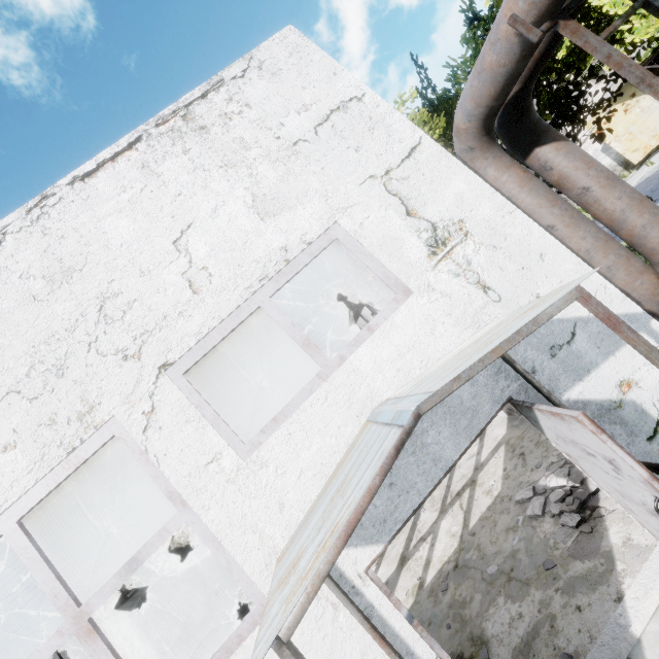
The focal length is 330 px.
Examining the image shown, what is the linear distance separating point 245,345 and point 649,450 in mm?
10019

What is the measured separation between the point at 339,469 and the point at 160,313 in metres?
2.62

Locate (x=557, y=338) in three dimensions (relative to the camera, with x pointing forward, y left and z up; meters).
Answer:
(3.89, -2.69, -0.10)

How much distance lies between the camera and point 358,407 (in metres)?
3.61

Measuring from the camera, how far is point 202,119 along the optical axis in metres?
4.45

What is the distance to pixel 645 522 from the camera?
327 cm

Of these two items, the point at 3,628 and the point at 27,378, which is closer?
the point at 27,378

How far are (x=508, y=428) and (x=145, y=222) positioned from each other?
8.64 meters

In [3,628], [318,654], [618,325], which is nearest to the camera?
[618,325]

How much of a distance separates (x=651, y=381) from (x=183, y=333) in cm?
540

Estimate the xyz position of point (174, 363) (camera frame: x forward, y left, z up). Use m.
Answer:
(3.69, 1.73, -0.39)

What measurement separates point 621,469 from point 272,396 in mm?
19906

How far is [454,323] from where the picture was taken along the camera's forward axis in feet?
12.8

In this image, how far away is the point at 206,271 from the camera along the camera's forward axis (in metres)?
3.93

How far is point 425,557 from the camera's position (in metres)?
6.68

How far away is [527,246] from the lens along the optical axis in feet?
13.7

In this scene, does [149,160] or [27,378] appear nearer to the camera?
[27,378]

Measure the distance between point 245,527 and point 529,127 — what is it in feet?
22.3

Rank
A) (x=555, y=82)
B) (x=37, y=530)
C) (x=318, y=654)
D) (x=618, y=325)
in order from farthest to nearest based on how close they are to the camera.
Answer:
(x=37, y=530) > (x=555, y=82) > (x=318, y=654) > (x=618, y=325)

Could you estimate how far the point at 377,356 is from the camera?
12.3 ft

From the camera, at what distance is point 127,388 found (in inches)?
140

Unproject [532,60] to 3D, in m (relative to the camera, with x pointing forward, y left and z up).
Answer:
(4.48, -2.76, 3.66)

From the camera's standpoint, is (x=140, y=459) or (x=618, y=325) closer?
(x=618, y=325)
